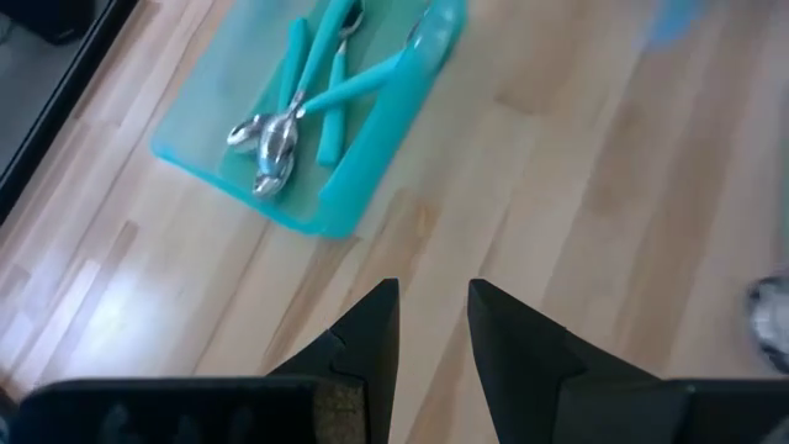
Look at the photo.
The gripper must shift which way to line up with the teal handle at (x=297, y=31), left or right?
Left
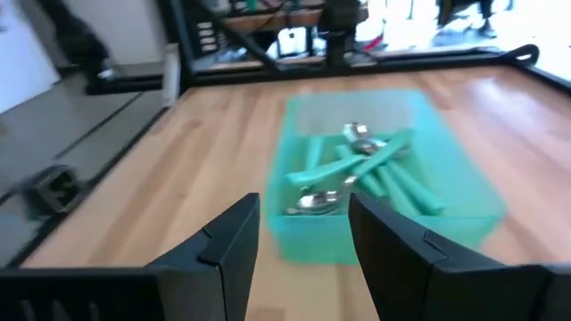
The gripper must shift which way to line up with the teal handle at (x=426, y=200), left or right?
Right
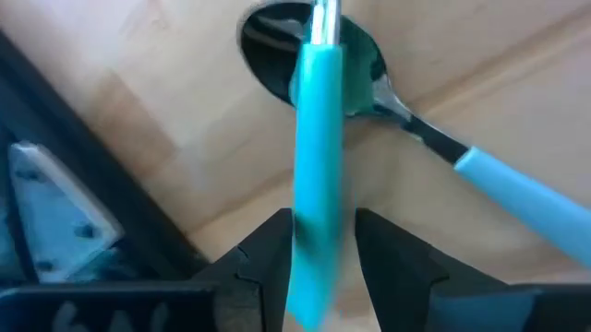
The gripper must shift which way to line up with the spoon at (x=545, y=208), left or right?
Right
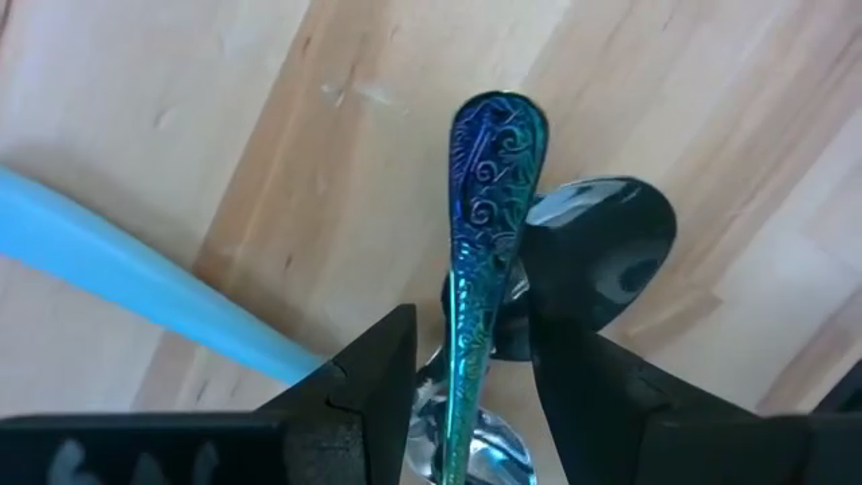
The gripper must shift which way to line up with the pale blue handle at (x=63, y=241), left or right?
Left
